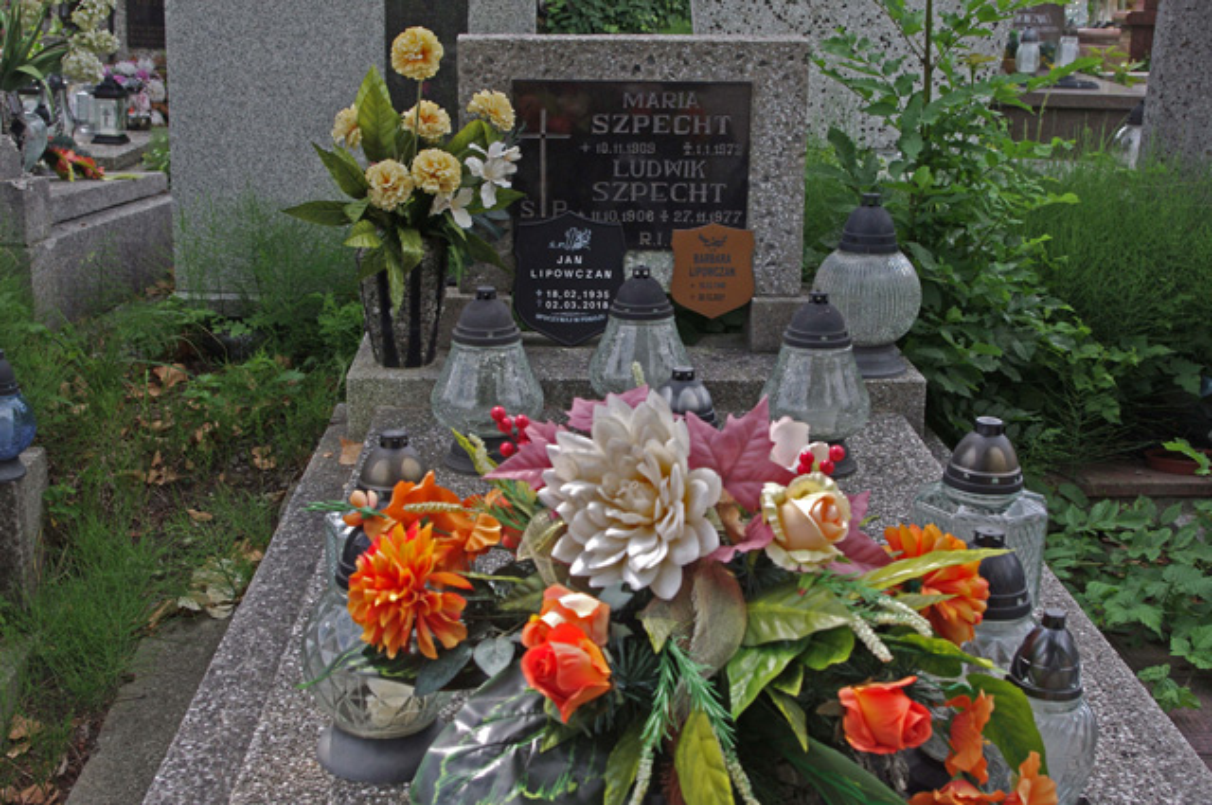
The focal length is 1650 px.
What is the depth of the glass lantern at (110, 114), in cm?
645.1
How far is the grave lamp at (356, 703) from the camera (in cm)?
150.9
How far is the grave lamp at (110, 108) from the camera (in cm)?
645.1
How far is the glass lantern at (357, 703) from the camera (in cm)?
150.9
